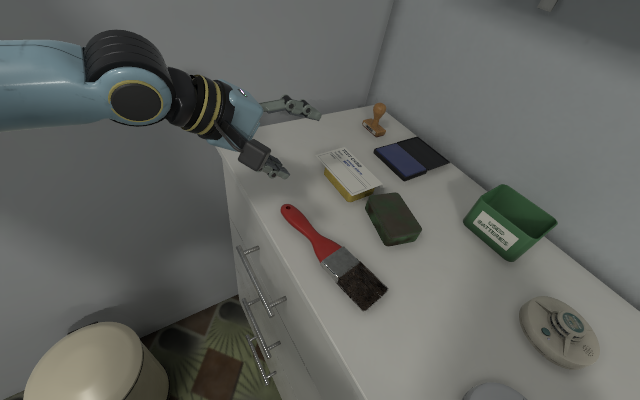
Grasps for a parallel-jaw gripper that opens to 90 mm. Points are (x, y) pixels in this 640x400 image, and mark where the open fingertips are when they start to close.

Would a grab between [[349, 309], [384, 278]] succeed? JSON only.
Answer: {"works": false, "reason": "off_balance"}

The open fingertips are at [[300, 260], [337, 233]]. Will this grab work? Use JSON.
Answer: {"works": true}

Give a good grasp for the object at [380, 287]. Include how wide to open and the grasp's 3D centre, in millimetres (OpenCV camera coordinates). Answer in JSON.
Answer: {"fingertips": [[308, 261], [338, 240]], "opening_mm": 65, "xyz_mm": [7, 81, 471]}

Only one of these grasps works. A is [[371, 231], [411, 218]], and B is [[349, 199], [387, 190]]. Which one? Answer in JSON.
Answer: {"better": "A", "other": "misses"}

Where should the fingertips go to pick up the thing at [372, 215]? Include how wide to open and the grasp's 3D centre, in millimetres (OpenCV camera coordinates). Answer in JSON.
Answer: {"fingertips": [[371, 230], [421, 239]], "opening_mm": 88, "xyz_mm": [134, 61, 511]}

